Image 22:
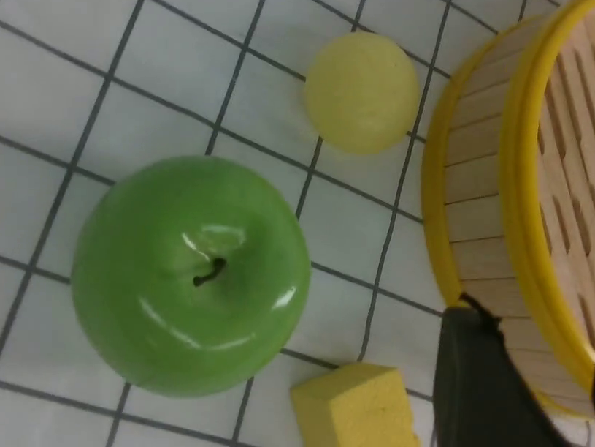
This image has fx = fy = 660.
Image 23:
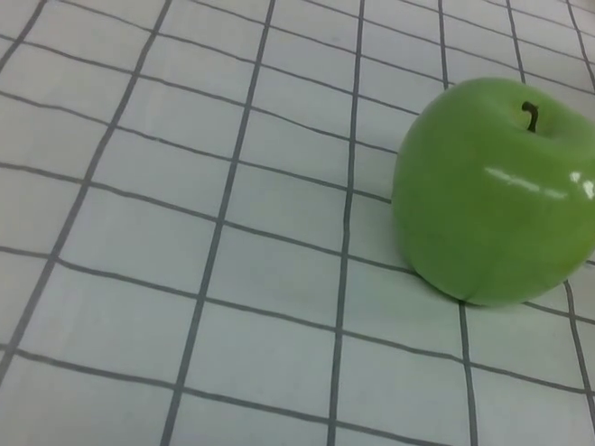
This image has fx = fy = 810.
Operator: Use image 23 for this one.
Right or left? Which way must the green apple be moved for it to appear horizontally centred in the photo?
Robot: left
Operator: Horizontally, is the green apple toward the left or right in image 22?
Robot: left
